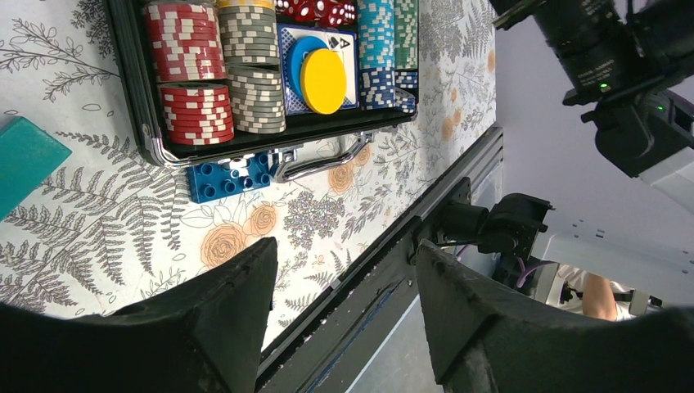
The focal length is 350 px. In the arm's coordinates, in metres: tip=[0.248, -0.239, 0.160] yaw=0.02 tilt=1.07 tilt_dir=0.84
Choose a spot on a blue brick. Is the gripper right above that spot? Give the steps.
Blue brick: at (215, 182)
Where the gripper would land: (176, 202)
Error right in the image ≈ 0.023 m
Error up in the image ≈ 0.013 m
Image right, in the arm's axes = (cos(yaw), sin(yaw)) = (cos(0.02), sin(0.02)) = (1.000, 0.020)
Image up, in the arm's axes = (-sin(yaw), cos(yaw)) = (-0.020, 1.000)
Move = error right × image right + error up × image up = 0.023 × (1.000, 0.020) + 0.013 × (-0.020, 1.000) = (0.023, 0.013) m
Target = tip + move = (0.248, -0.239) + (0.023, 0.013) = (0.271, -0.226) m
Distance to move = √(0.023² + 0.013²) = 0.026 m
Lined up (within 0.02 m)? 0.026 ≥ 0.02, so no
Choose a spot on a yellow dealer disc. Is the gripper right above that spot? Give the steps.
Yellow dealer disc: at (324, 77)
Where the gripper would land: (176, 202)
Error right in the image ≈ 0.103 m
Error up in the image ≈ 0.091 m
Image right, in the arm's axes = (cos(yaw), sin(yaw)) = (cos(0.02), sin(0.02)) = (1.000, 0.020)
Image up, in the arm's axes = (-sin(yaw), cos(yaw)) = (-0.020, 1.000)
Move = error right × image right + error up × image up = 0.103 × (1.000, 0.020) + 0.091 × (-0.020, 1.000) = (0.101, 0.093) m
Target = tip + move = (0.248, -0.239) + (0.101, 0.093) = (0.349, -0.146) m
Distance to move = √(0.101² + 0.093²) = 0.137 m
Lined up (within 0.02 m)? 0.137 ≥ 0.02, so no
